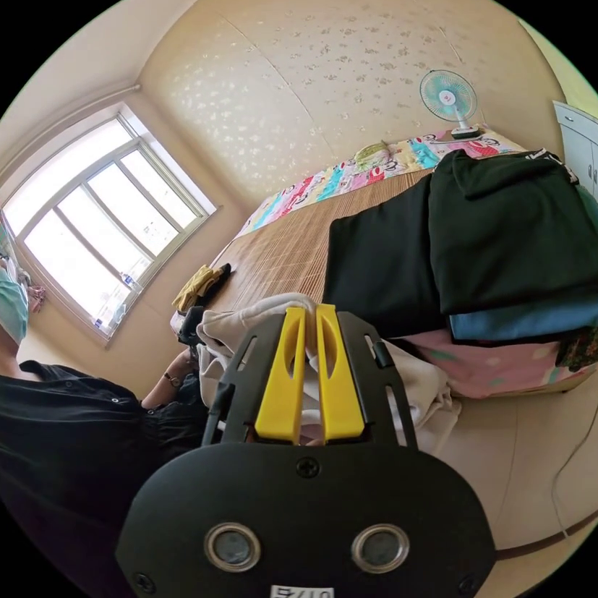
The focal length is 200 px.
Pixel 344,261 or pixel 297,231, which one's closer? Use a full sentence.
Between pixel 297,231 and pixel 344,261, the lens is nearest to pixel 344,261.
Tell me which of pixel 175,254 and pixel 450,177 sits nearer to the lens. Use a full sentence.
Between pixel 175,254 and pixel 450,177, the lens is nearest to pixel 450,177.
distance camera pixel 382,246
Use inches. Use a full sentence.
The depth of pixel 382,246 is 17in.
Estimate how far from the lens pixel 378,416 is. Use inches. Use a full sentence.
Relative to the camera, pixel 378,416 sits at a depth of 2in.
depth of pixel 406,268
Use inches. Use a full sentence.
The distance between the camera and pixel 406,268 comes out to 14in.
